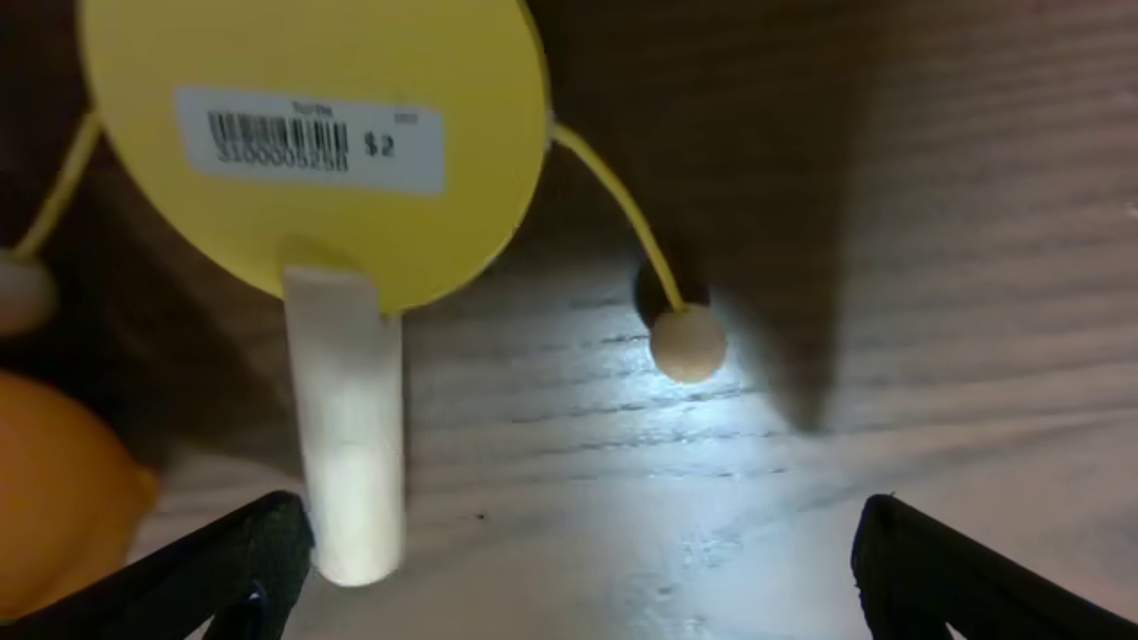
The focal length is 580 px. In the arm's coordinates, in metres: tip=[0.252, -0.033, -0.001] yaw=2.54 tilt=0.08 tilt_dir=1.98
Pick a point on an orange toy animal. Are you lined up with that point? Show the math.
Orange toy animal: at (77, 489)
Spot straight below the gripper: (563, 472)
Offset right in the image ≈ -0.061 m
Offset up in the image ≈ 0.022 m (measured parallel to the ground, though from here the point appears below the landing spot)
Image right, in the arm's axes = (cos(yaw), sin(yaw)) = (cos(2.54), sin(2.54)) = (-0.824, 0.566)
Image up, in the arm's axes = (-sin(yaw), cos(yaw)) = (-0.566, -0.824)
Move = offset right * image right + offset up * image up = -0.061 * (-0.824, 0.566) + 0.022 * (-0.566, -0.824) = (0.038, -0.053) m
Target = tip + move = (0.252, -0.033) + (0.038, -0.053) = (0.290, -0.086) m
Distance to move = sqrt(0.038^2 + (-0.053)^2) = 0.065 m
Lined up (within 0.02 m)? 0.065 >= 0.02, so no
